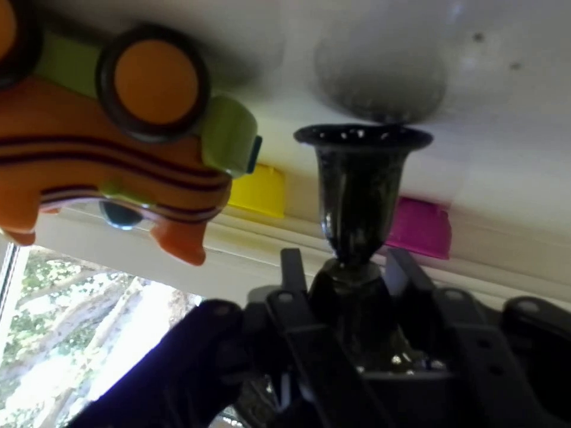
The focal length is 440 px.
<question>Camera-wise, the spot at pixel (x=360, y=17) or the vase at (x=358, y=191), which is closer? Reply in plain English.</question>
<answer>The nearer to the camera, of the spot at pixel (x=360, y=17) and the vase at (x=358, y=191), is the spot at pixel (x=360, y=17).</answer>
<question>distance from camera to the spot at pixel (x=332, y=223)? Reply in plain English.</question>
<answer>The scene depth at the spot at pixel (x=332, y=223) is 15.5 centimeters.</answer>
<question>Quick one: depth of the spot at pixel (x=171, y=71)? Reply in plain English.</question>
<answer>Seen from the camera, the spot at pixel (x=171, y=71) lies at a depth of 11.2 centimeters.</answer>
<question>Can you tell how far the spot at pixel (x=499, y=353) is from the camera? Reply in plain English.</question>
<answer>In this image, the depth of the spot at pixel (x=499, y=353) is roughly 9.5 centimeters.</answer>
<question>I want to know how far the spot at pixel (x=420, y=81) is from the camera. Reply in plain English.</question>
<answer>The range from the camera to the spot at pixel (x=420, y=81) is 10.8 centimeters.</answer>
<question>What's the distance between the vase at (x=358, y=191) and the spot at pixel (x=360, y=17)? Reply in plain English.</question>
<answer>From the vase at (x=358, y=191) to the spot at pixel (x=360, y=17) it is 7.0 centimeters.</answer>
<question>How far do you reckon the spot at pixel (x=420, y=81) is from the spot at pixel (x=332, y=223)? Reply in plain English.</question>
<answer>The actual distance between the spot at pixel (x=420, y=81) and the spot at pixel (x=332, y=223) is close to 6.1 centimeters.</answer>
